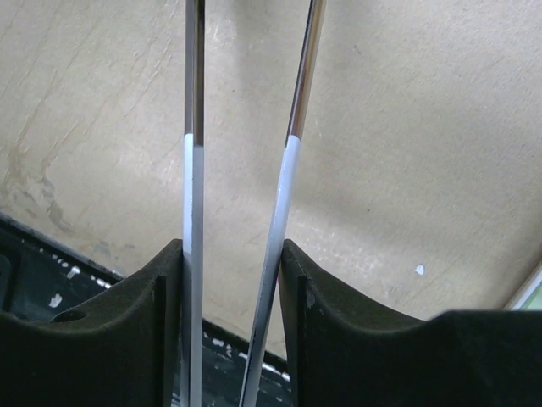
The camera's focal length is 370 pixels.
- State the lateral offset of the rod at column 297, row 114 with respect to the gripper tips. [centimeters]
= 3.3 to the right
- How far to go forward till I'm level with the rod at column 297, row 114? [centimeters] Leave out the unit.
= 7.4
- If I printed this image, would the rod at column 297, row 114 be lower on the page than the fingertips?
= no
